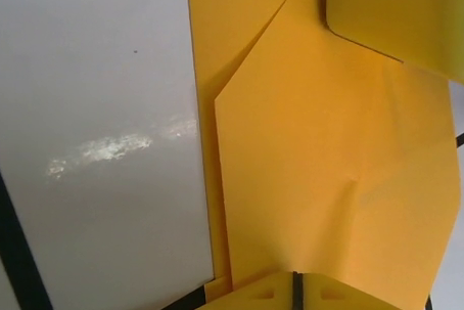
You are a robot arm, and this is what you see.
Align with the thin orange-yellow paper sheet located at (339, 172): left or right? Return JSON.
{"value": "right"}
Up or down, and how much, to bring the fingers in line with the thin orange-yellow paper sheet located at (339, 172) in the wrist camera picture? (Unit: cm) Round it. Return JSON. Count down as positive.
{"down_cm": -2}
